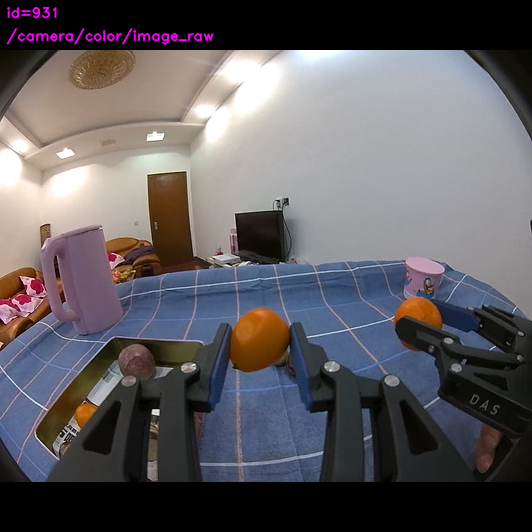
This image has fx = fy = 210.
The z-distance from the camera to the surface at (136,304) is forty-one centimetres.
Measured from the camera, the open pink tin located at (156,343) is twenty-two centimetres away.
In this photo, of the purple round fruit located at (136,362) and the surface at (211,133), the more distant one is the surface at (211,133).
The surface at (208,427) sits fifteen centimetres from the camera.
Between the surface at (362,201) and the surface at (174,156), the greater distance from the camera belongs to the surface at (174,156).
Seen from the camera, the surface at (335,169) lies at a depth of one hundred nineteen centimetres.
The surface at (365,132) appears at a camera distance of ninety centimetres.
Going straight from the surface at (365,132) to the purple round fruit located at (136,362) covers one hundred forty-six centimetres.
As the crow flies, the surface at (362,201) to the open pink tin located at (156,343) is one hundred twenty-nine centimetres.
